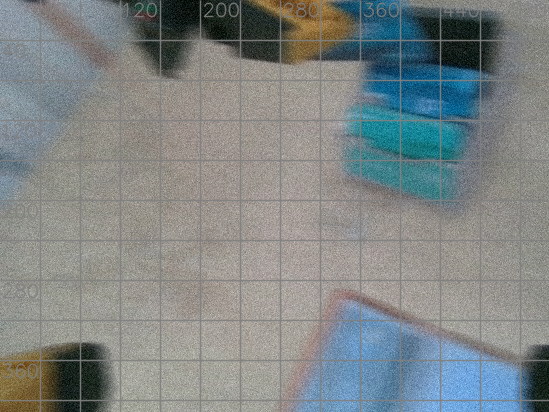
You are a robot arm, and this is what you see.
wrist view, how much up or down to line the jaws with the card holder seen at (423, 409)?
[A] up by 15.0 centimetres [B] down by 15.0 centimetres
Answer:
B
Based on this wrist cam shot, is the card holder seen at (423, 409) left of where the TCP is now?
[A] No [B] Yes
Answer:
A
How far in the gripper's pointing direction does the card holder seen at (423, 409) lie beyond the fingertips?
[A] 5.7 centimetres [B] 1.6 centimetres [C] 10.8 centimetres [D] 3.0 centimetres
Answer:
C
